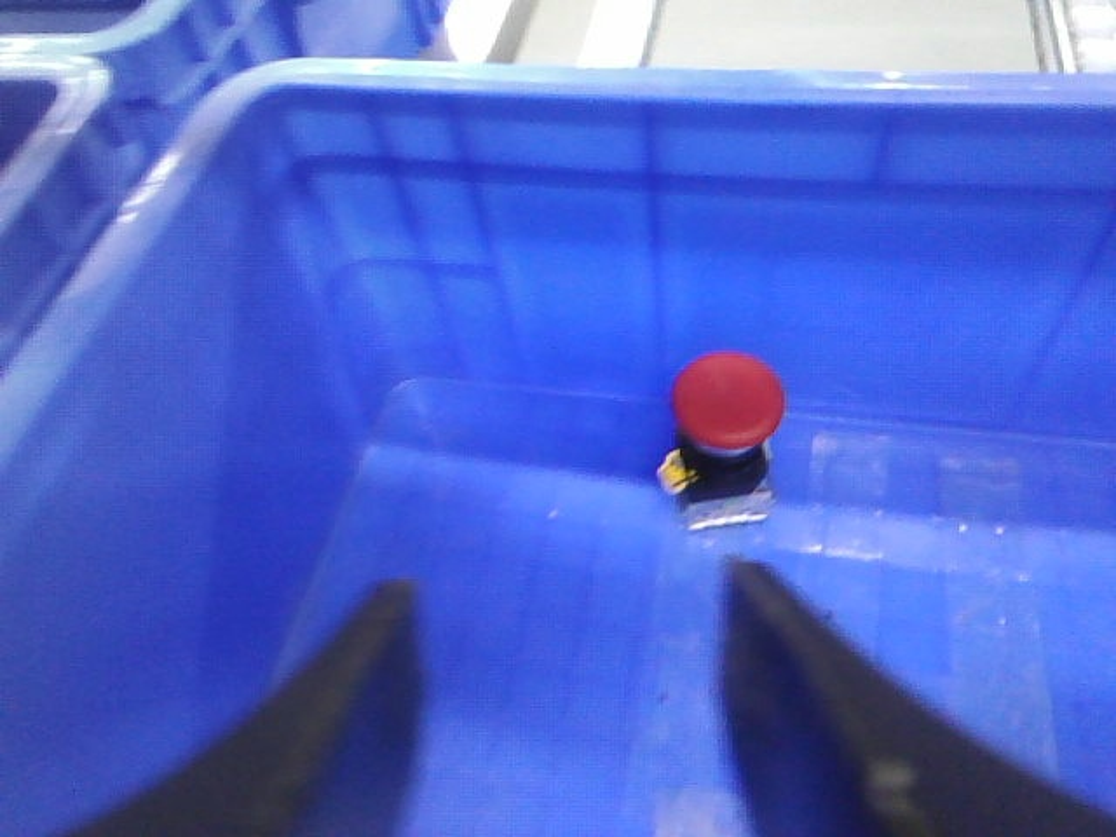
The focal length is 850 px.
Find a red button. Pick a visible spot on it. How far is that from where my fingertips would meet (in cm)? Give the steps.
Where the fingertips would meet: pixel (570, 632), depth ~ 11.7 cm
Red button: pixel (729, 401), depth ~ 27.6 cm
Forward = object depth - fingertip depth = 27.6 - 11.7 = 15.9 cm
Right of the fingertips ~ 5.3 cm
Down from the fingertips ~ -3.1 cm
Straight-line distance = sqrt(forward**2 + right**2 + down**2) = sqrt(15.9**2 + 5.3**2 + (-3.1)**2) = 17.0 cm
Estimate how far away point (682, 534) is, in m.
0.33
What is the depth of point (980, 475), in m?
0.33
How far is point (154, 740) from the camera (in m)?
0.26
